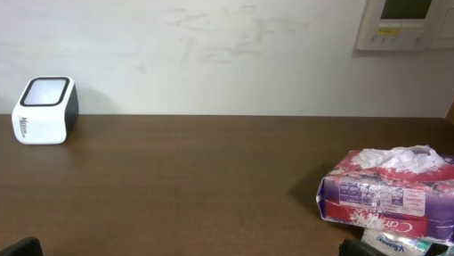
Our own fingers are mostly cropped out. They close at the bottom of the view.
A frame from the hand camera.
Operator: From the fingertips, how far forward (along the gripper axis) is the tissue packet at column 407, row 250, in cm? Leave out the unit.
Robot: 14.4
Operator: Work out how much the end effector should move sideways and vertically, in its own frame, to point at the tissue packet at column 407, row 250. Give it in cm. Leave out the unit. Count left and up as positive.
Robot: (-21.7, -13.7)
